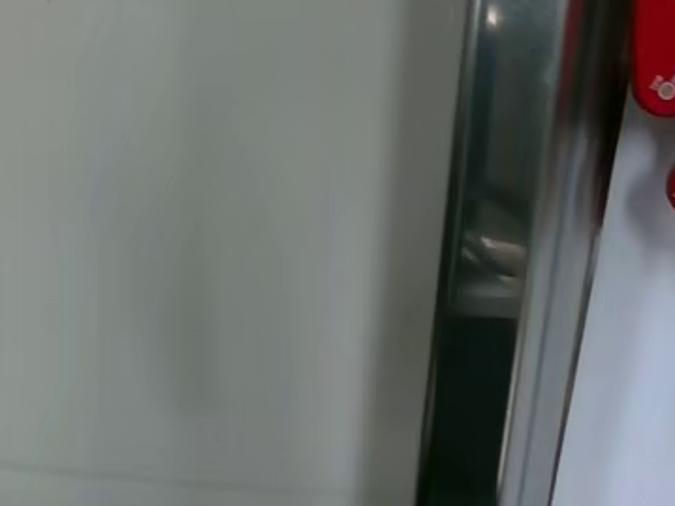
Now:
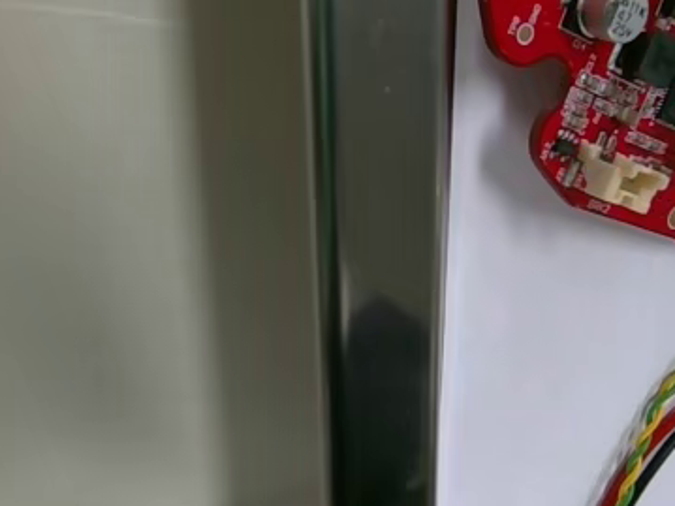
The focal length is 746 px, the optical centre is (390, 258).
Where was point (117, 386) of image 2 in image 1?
out of view
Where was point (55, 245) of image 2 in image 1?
out of view
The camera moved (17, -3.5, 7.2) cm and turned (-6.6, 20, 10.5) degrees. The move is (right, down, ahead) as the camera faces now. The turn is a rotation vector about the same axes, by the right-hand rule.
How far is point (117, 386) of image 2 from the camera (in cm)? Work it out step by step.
In image 1: out of view, so can't triangulate
Depth by eye ≈ 9.8 cm
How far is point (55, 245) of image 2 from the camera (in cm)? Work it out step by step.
In image 1: out of view, so can't triangulate
Depth by eye ≈ 8.9 cm
